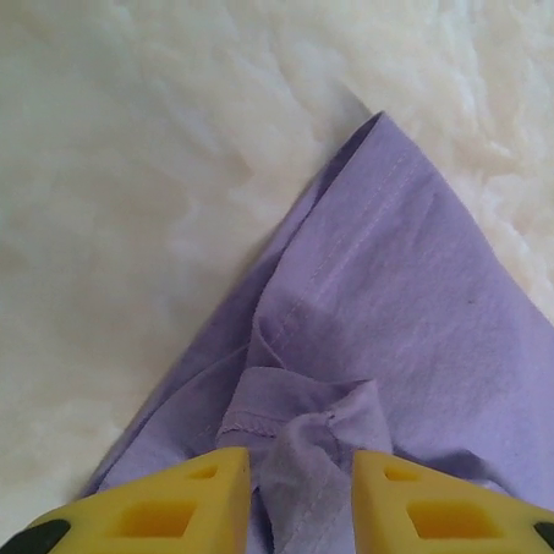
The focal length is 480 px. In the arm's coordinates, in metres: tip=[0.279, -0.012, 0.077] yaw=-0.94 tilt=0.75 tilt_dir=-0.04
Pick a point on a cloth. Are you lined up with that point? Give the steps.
Cloth: at (377, 330)
Where the gripper would land if it went straight down: (201, 428)
Offset right in the image ≈ 0.058 m
Offset up in the image ≈ 0.031 m
Image right, in the arm's axes = (cos(yaw), sin(yaw)) = (cos(-0.94), sin(-0.94)) = (0.590, -0.808)
Image up, in the arm's axes = (-sin(yaw), cos(yaw)) = (0.808, 0.590)
Move = offset right · image right + offset up · image up = 0.058 · (0.590, -0.808) + 0.031 · (0.808, 0.590) = (0.059, -0.029) m
Target = tip + move = (0.279, -0.012) + (0.059, -0.029) = (0.338, -0.041) m
Length of the move = √(0.059² + (-0.029)²) = 0.066 m
Lined up (within 0.02 m)? 0.066 ≥ 0.02, so no
